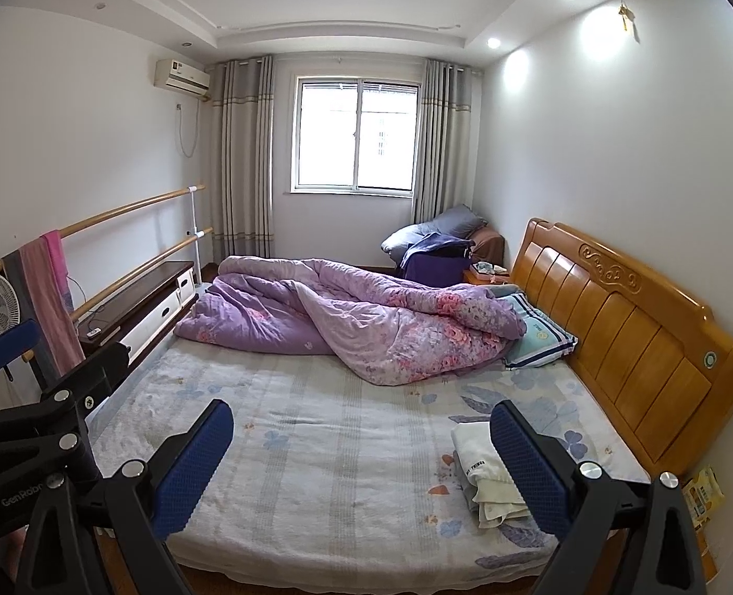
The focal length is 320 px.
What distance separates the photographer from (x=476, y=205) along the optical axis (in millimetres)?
3071

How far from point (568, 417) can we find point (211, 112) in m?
3.792

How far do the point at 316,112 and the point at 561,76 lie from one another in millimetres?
2407

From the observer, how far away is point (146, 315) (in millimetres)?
1827

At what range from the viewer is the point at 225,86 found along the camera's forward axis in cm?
254.6

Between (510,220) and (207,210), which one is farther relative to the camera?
(207,210)

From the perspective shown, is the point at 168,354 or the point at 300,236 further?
the point at 300,236

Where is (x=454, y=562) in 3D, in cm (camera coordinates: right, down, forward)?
(20.6, 59.8, 52.8)

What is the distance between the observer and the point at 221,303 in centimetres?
142.8

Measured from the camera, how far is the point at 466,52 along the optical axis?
223.3cm

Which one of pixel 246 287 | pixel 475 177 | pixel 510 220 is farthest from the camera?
pixel 475 177

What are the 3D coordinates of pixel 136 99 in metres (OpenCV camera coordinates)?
(-1.743, -1.566, 1.649)

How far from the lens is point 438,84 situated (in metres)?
2.660

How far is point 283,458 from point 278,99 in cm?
326.8

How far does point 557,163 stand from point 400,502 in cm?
195.2

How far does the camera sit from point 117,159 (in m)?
1.643

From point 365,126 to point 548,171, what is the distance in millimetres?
2003

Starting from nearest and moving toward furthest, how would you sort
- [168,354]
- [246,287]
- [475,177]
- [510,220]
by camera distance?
[168,354] < [246,287] < [510,220] < [475,177]

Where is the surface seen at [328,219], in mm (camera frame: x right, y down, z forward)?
(-398, -825, 3308)

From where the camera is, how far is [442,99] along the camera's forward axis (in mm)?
2721

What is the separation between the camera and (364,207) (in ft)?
10.738

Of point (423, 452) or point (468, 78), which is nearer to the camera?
point (423, 452)

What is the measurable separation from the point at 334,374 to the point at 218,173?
2840 millimetres
